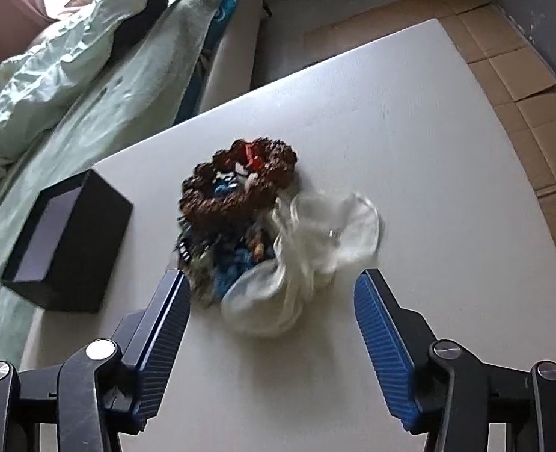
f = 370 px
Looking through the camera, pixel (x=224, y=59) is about nine hundred one millimetres away.
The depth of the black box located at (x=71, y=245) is two hundred sixty millimetres.
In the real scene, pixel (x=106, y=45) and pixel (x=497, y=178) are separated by eight hundred five millimetres, point to point.
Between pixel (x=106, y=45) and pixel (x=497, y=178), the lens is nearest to pixel (x=497, y=178).
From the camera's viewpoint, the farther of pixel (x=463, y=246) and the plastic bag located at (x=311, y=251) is the plastic bag located at (x=311, y=251).
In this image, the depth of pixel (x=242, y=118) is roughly three hundred twenty-two millimetres.
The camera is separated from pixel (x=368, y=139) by two hundred thirty-five millimetres.
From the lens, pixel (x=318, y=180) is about two hundred thirty-nine millimetres away.
